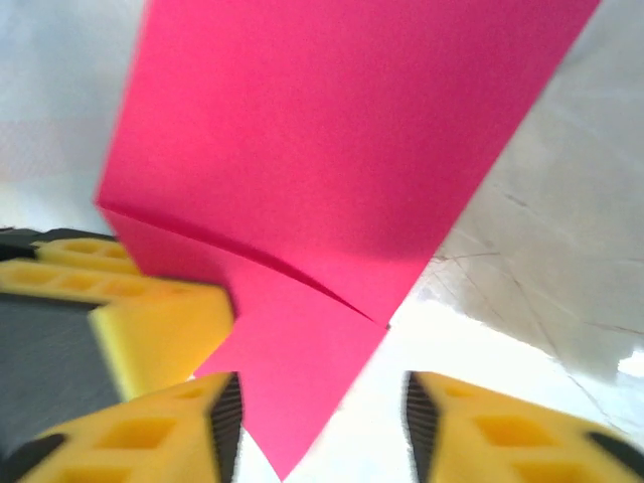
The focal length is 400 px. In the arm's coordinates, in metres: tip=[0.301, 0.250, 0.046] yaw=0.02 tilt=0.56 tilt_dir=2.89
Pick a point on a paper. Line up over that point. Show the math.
Paper: at (314, 140)
Where the gripper would land: (382, 325)
Gap right in the image ≈ -0.020 m
Gap up in the image ≈ 0.055 m
Image right, in the arm's axes = (cos(yaw), sin(yaw)) = (cos(0.02), sin(0.02)) = (1.000, 0.020)
Image up, in the arm's axes = (-sin(yaw), cos(yaw)) = (-0.020, 1.000)
Move = gap right × image right + gap up × image up = -0.020 × (1.000, 0.020) + 0.055 × (-0.020, 1.000) = (-0.021, 0.055) m
New position = tip + move = (0.301, 0.250) + (-0.021, 0.055) = (0.280, 0.305) m
Length of the move = √((-0.021)² + 0.055²) = 0.059 m
Already lined up (within 0.02 m)? 0.059 ≥ 0.02, so no
